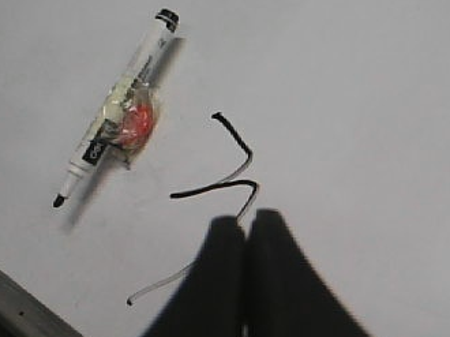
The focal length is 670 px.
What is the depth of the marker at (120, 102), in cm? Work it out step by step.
Physical size ≈ 14.2 cm
Edge pixels: (57, 206), (174, 14)
Size in the image = sqrt((174 - 57)^2 + (206 - 14)^2) = 225 px
Depth = focal length * physical size / size in the image = 670 * 14.2 / 225 = 42.3 cm
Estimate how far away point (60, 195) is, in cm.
42.2
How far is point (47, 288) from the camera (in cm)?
39.4
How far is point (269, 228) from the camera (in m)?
0.106
